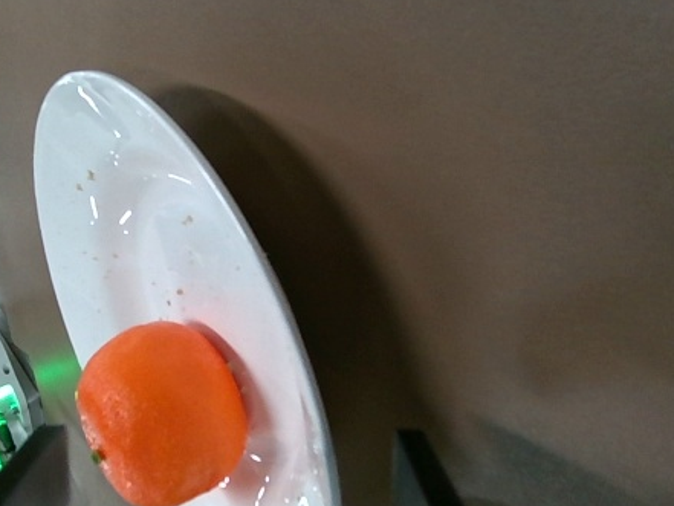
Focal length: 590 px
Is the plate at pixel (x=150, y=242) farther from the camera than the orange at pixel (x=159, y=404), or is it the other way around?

the plate

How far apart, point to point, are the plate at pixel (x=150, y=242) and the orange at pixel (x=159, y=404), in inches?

~2.9 in

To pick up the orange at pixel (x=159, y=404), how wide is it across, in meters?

~0.057 m

